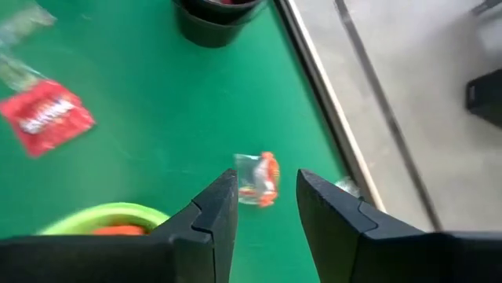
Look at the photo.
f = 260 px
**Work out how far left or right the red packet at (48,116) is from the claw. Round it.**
Estimate: 26 centimetres to the left.

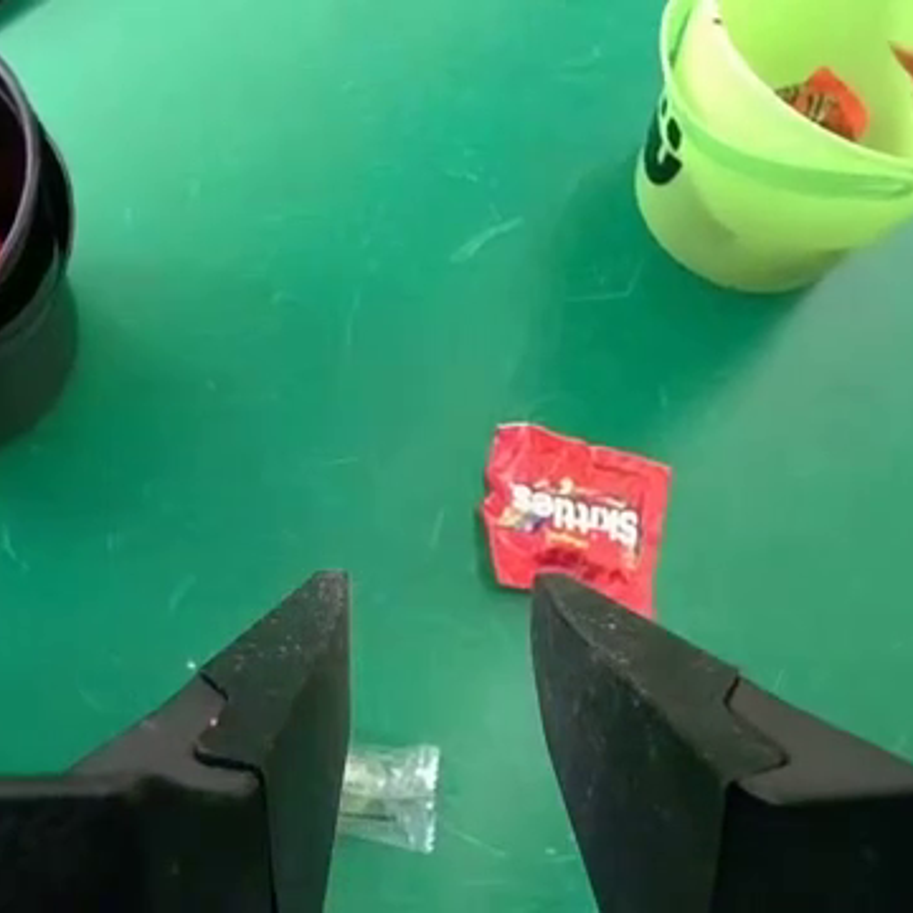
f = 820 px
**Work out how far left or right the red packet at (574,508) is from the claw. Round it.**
Estimate: 7 centimetres to the right.

